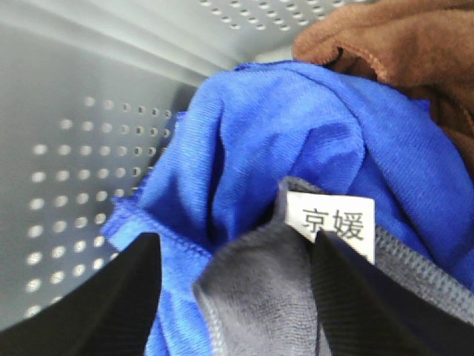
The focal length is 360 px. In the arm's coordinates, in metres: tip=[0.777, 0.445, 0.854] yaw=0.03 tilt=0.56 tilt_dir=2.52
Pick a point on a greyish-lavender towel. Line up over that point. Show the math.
Greyish-lavender towel: at (255, 293)
Where the gripper would land: (250, 249)
Offset right in the picture ≈ 0.000 m
Offset up in the picture ≈ -0.018 m
Picture right, in the arm's axes = (cos(yaw), sin(yaw)) = (cos(0.03), sin(0.03)) = (1.000, 0.030)
Picture up, in the arm's axes = (-sin(yaw), cos(yaw)) = (-0.030, 1.000)
Move = offset right × picture right + offset up × picture up = 0.000 × (1.000, 0.030) + (-0.018) × (-0.030, 1.000) = (0.001, -0.018) m
New position = tip + move = (0.777, 0.445) + (0.001, -0.018) = (0.778, 0.427) m
Distance to move = √(0.001² + (-0.018)²) = 0.018 m
Lined up to begin with (within 0.02 m)? 0.018 < 0.02, so yes
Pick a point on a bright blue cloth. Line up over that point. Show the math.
Bright blue cloth: at (297, 141)
Where the gripper would land: (250, 249)
Offset right in the picture ≈ 0.007 m
Offset up in the picture ≈ 0.040 m
Picture right, in the arm's axes = (cos(yaw), sin(yaw)) = (cos(0.03), sin(0.03)) = (1.000, 0.030)
Picture up, in the arm's axes = (-sin(yaw), cos(yaw)) = (-0.030, 1.000)
Move = offset right × picture right + offset up × picture up = 0.007 × (1.000, 0.030) + 0.040 × (-0.030, 1.000) = (0.006, 0.040) m
New position = tip + move = (0.777, 0.445) + (0.006, 0.040) = (0.783, 0.485) m
Distance to move = √(0.006² + 0.040²) = 0.040 m
Lined up to begin with (within 0.02 m)? 0.040 ≥ 0.02, so no
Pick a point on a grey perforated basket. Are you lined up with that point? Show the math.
Grey perforated basket: at (67, 112)
Where the gripper would land: (250, 249)
Offset right in the picture ≈ -0.074 m
Offset up in the picture ≈ 0.049 m
Picture right, in the arm's axes = (cos(yaw), sin(yaw)) = (cos(0.03), sin(0.03)) = (1.000, 0.030)
Picture up, in the arm's axes = (-sin(yaw), cos(yaw)) = (-0.030, 1.000)
Move = offset right × picture right + offset up × picture up = -0.074 × (1.000, 0.030) + 0.049 × (-0.030, 1.000) = (-0.075, 0.047) m
New position = tip + move = (0.777, 0.445) + (-0.075, 0.047) = (0.702, 0.492) m
Distance to move = √((-0.075)² + 0.047²) = 0.089 m
Lined up (within 0.02 m)? 0.089 ≥ 0.02, so no
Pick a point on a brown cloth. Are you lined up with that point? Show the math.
Brown cloth: at (400, 44)
Where the gripper would land: (250, 249)
Offset right in the picture ≈ 0.045 m
Offset up in the picture ≈ 0.086 m
Picture right, in the arm's axes = (cos(yaw), sin(yaw)) = (cos(0.03), sin(0.03)) = (1.000, 0.030)
Picture up, in the arm's axes = (-sin(yaw), cos(yaw)) = (-0.030, 1.000)
Move = offset right × picture right + offset up × picture up = 0.045 × (1.000, 0.030) + 0.086 × (-0.030, 1.000) = (0.042, 0.087) m
New position = tip + move = (0.777, 0.445) + (0.042, 0.087) = (0.819, 0.532) m
Distance to move = √(0.042² + 0.087²) = 0.097 m
Lined up (within 0.02 m)? 0.097 ≥ 0.02, so no
